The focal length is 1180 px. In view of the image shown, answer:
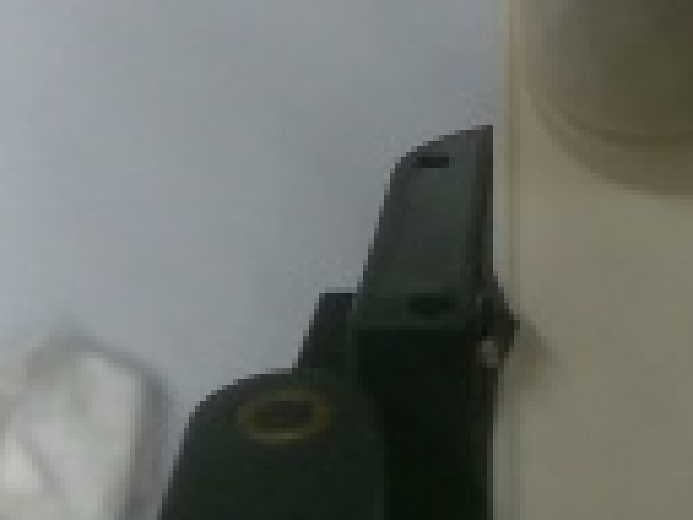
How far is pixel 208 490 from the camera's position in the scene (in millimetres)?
70

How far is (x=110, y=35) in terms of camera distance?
0.20m

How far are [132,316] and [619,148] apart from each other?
10.8 centimetres

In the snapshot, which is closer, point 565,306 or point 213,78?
point 565,306

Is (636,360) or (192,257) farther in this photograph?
(192,257)

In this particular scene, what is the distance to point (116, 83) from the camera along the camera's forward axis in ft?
0.64

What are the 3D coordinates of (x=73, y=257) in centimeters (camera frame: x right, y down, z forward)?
(-4.0, -0.1, 18.4)

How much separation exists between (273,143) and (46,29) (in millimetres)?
41

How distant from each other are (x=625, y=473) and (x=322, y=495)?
2.3 cm

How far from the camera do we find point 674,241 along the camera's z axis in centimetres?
8.5

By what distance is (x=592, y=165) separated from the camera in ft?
0.29

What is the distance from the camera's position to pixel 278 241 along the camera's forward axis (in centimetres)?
18.6

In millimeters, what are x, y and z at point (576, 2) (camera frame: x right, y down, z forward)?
(15, -17, 74)

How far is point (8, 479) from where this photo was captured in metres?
0.17

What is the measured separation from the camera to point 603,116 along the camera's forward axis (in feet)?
0.28

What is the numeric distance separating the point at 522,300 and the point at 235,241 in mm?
105

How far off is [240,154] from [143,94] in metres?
0.02

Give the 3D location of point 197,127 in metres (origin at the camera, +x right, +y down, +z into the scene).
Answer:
(-0.023, -0.021, 0.192)

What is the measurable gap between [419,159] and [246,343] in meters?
0.08

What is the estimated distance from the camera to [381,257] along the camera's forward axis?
0.09m
